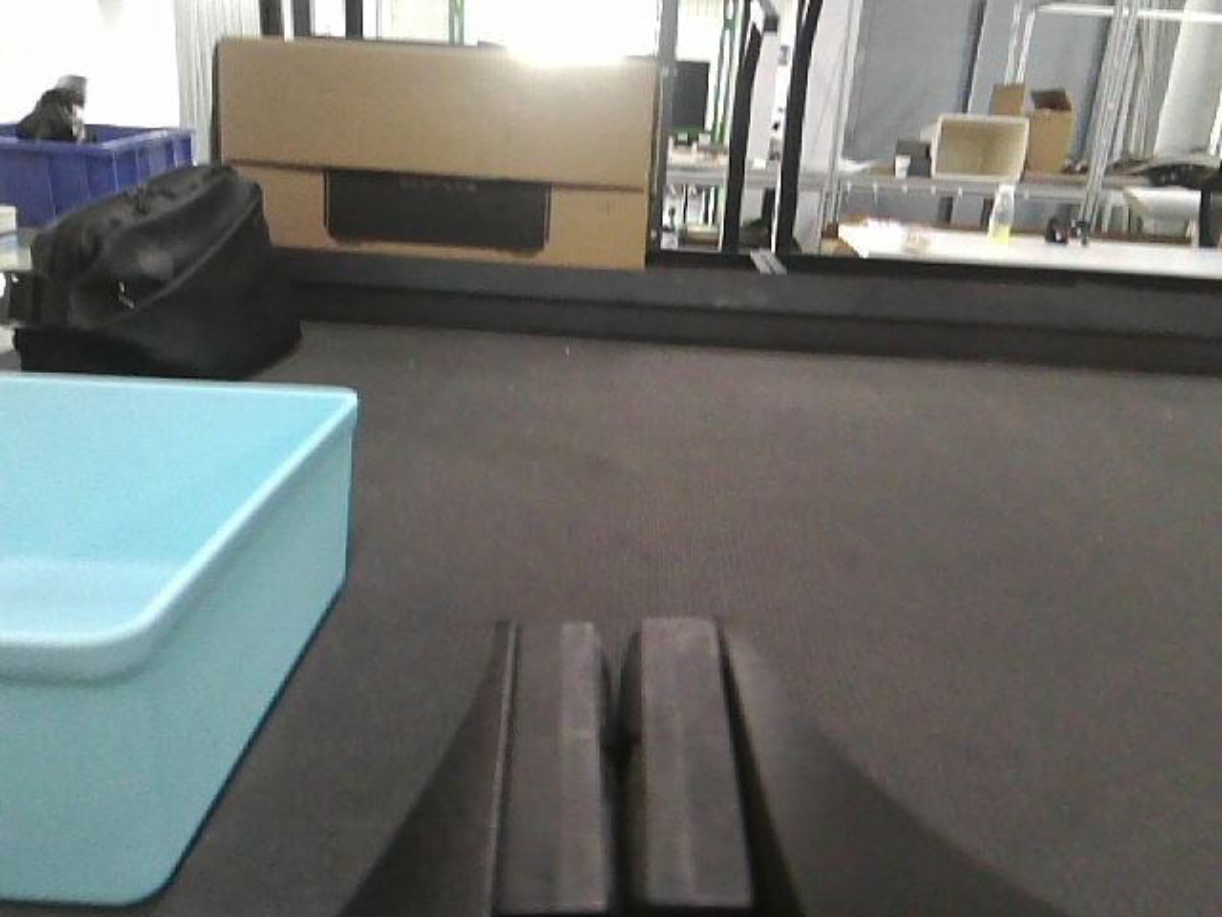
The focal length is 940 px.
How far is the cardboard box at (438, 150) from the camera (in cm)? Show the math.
True size: about 46.8 cm
Endpoints: (220, 137), (651, 164)
Size in the image = sqrt((651 - 220)^2 + (164 - 137)^2) = 432 px
Distance from the camera = focal length * true size / size in the image = 940 * 46.8 / 432 = 101.8 cm
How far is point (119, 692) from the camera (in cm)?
27.8
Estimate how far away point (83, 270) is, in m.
0.739
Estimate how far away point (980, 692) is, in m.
0.431
